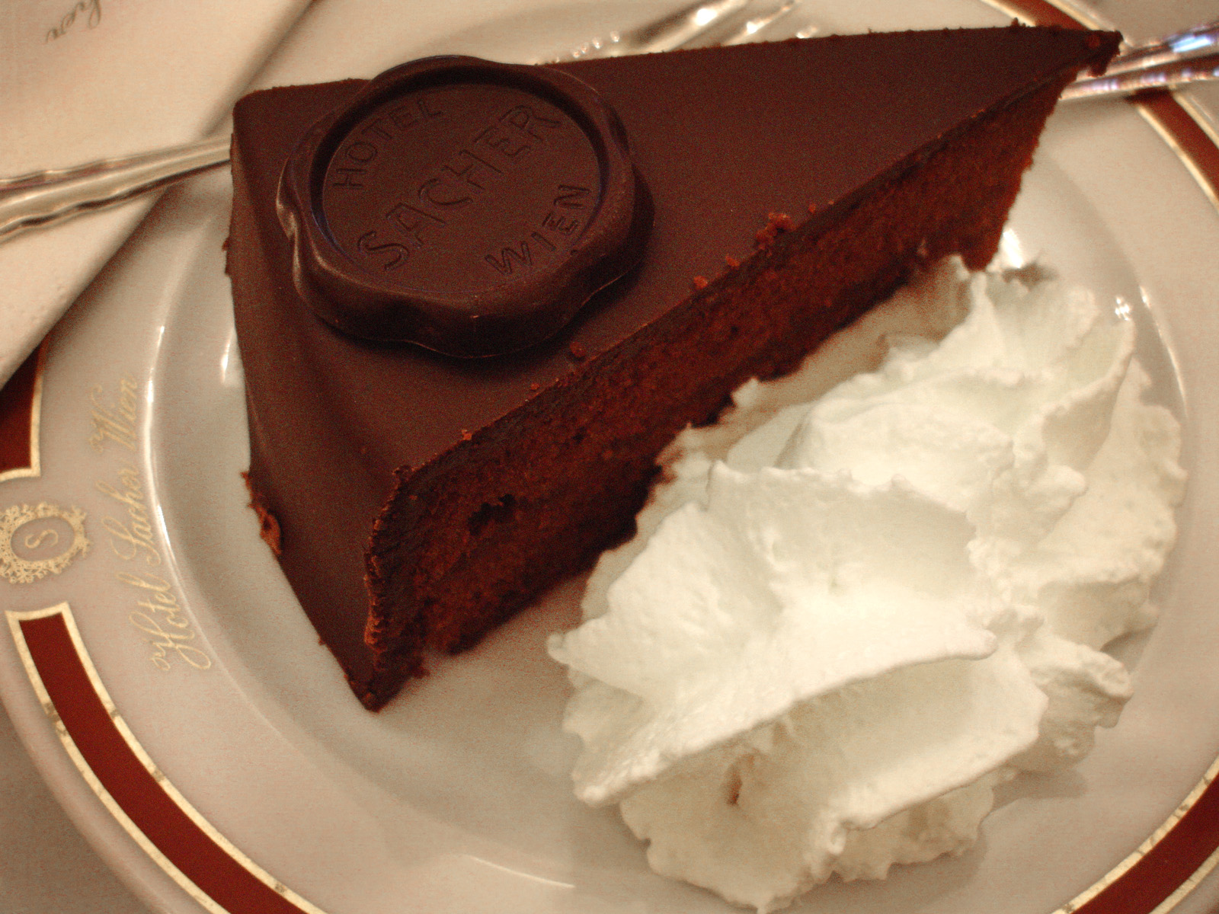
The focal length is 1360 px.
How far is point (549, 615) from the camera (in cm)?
17.2
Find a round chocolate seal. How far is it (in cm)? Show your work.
Position in the image: (461, 207)
Endpoints: (286, 229), (640, 182)
Apparent size = √((640 − 286)² + (229 − 182)²) = 357 px
True size ≈ 3.8 cm
Depth = focal length × true size ÷ apparent size = 1360 × 3.8 ÷ 357 = 14.5 cm
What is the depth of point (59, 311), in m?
0.166
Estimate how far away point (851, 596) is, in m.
0.143
